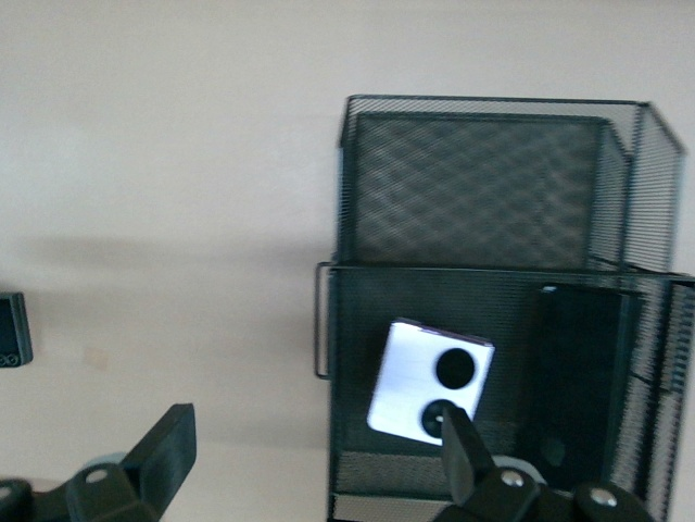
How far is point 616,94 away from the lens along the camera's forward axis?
0.408 m

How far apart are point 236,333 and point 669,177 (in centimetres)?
41.7

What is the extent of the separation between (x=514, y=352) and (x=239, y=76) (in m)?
0.368

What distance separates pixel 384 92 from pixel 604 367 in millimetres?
311

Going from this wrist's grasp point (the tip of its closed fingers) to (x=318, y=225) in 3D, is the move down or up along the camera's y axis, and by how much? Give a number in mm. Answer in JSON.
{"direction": "up", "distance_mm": 99}

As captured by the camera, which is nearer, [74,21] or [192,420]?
[192,420]

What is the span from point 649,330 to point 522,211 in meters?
0.159

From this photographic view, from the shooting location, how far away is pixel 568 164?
41.6 cm

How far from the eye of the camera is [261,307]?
0.457 m

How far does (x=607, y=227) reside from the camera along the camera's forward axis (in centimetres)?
39.3

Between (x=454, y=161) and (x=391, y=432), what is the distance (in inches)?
10.38

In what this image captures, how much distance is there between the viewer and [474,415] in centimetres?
33.5

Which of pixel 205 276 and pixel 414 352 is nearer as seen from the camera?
pixel 414 352

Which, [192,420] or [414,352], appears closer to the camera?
[192,420]

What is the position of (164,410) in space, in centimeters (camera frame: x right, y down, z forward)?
(-21.4, 17.0, 48.1)

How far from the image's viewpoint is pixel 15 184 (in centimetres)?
45.6

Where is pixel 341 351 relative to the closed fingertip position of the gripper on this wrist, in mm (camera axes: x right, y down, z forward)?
(4, 10, 168)

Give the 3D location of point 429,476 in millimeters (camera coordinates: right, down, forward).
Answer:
(69, 187, 364)

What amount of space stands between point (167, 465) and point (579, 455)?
12.01 inches

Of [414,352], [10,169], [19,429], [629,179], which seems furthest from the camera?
[19,429]

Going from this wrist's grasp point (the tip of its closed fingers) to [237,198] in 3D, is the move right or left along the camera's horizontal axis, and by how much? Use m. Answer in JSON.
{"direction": "left", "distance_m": 0.109}

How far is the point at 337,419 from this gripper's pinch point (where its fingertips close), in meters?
0.185

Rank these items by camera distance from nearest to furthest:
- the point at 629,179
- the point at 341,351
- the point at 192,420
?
the point at 192,420
the point at 341,351
the point at 629,179

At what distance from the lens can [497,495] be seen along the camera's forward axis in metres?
0.099

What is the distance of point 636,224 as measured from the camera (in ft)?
1.124

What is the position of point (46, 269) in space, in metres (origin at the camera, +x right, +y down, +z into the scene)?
(-0.341, 0.007, 0.467)

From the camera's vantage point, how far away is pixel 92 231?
45.8cm
